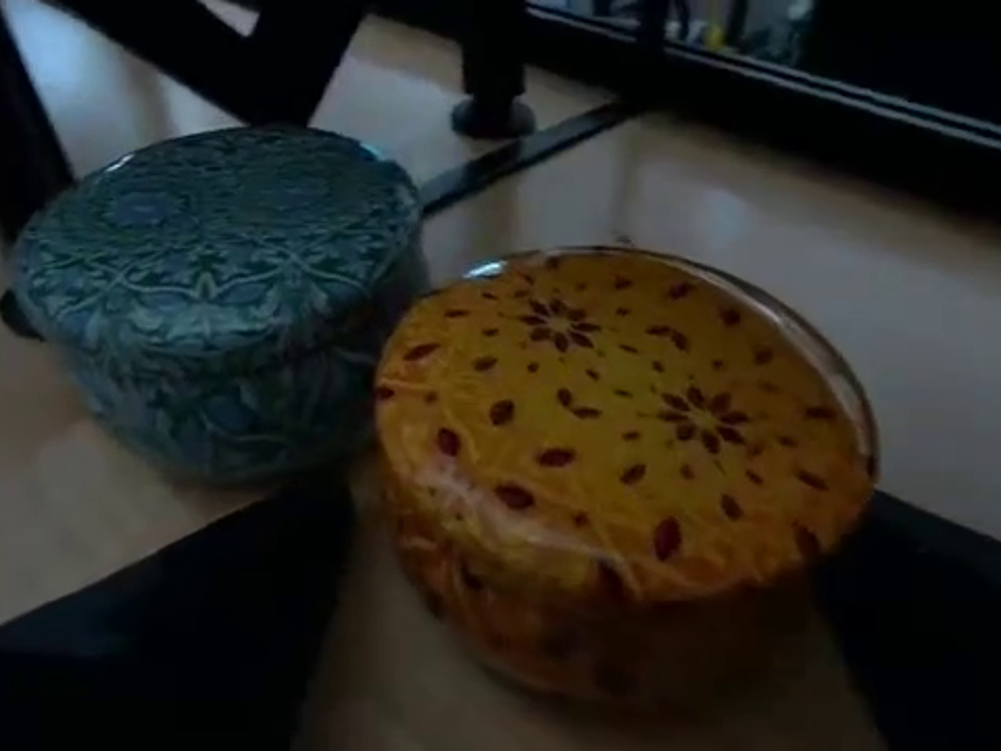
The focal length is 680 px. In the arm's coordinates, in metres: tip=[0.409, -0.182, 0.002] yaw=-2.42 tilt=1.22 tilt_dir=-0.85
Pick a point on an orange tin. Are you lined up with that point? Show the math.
Orange tin: at (622, 459)
Where the gripper would land if it went straight down: (578, 494)
Error right in the picture ~ 0.002 m
Error up in the picture ~ -0.018 m (measured in the arm's xy plane; from this camera angle, the point appears above the landing spot)
Picture right, in the arm's axes = (cos(yaw), sin(yaw)) = (cos(-2.42), sin(-2.42)) = (-0.751, -0.661)
Picture up, in the arm's axes = (-sin(yaw), cos(yaw)) = (0.661, -0.751)
Move = error right * picture right + error up * picture up = 0.002 * (-0.751, -0.661) + (-0.018) * (0.661, -0.751) = (-0.013, 0.012) m
Target = tip + move = (0.409, -0.182) + (-0.013, 0.012) = (0.396, -0.170) m
Length of the move = sqrt((-0.013)**2 + 0.012**2) = 0.018 m
Lined up (within 0.02 m)? 0.018 < 0.02, so yes
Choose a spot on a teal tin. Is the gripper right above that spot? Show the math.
Teal tin: at (217, 295)
Where the gripper would land if it went straight down: (578, 494)
Error right in the picture ~ -0.055 m
Error up in the picture ~ 0.012 m
Picture right, in the arm's axes = (cos(yaw), sin(yaw)) = (cos(-2.42), sin(-2.42)) = (-0.751, -0.661)
Picture up, in the arm's axes = (-sin(yaw), cos(yaw)) = (0.661, -0.751)
Move = error right * picture right + error up * picture up = -0.055 * (-0.751, -0.661) + 0.012 * (0.661, -0.751) = (0.049, 0.027) m
Target = tip + move = (0.409, -0.182) + (0.049, 0.027) = (0.458, -0.155) m
Length of the move = sqrt(0.049**2 + 0.027**2) = 0.056 m
Lined up (within 0.02 m)? 0.056 >= 0.02, so no
